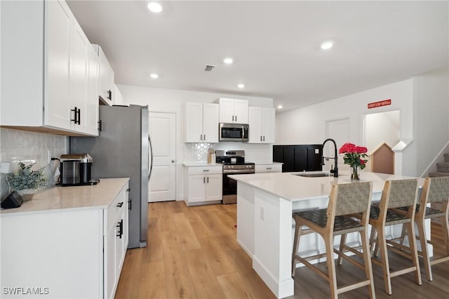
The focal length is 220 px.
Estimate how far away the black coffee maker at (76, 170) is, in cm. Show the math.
Edges: (59, 180), (99, 180)
Real span ≈ 37.0 cm
Span in pixels = 99 - 59 = 40 px
Depth = focal length * real span / span in pixels = 220 * 37.0 / 40 = 203.5 cm
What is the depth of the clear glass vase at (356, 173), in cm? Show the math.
Edges: (355, 165), (355, 180)
Real span ≈ 16.1 cm
Span in pixels = 180 - 165 = 15 px
Depth = focal length * real span / span in pixels = 220 * 16.1 / 15 = 236.1 cm
